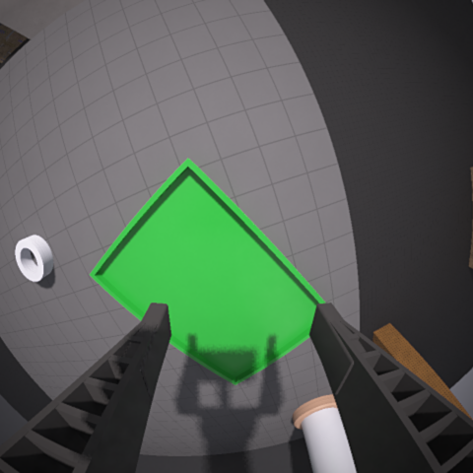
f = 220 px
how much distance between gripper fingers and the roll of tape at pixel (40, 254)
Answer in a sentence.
From the end effector fingertips to the roll of tape at pixel (40, 254) it is 22.0 cm.

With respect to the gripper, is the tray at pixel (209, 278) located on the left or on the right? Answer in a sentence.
For alignment with the tray at pixel (209, 278), the direction of travel is left.

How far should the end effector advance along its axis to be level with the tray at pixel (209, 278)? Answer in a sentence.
The forward offset of the tray at pixel (209, 278) from the gripper's fingertips along the tool axis is 10.0 cm.

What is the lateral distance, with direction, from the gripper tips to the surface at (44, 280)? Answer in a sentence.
The left/right gap between the gripper fingers and the surface at (44, 280) measures 22.8 cm to the left.

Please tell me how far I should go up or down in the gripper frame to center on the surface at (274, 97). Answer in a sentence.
In the wrist view, the vertical jog that puts the tool tip in line with the surface at (274, 97) is 13.9 cm up.

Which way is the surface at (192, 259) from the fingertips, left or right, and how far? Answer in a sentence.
Seen from the wrist camera, the surface at (192, 259) is offset from the fingertips by 3.8 cm to the left.

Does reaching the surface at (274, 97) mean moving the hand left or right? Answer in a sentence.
The side of the gripper that the surface at (274, 97) is on is the right.

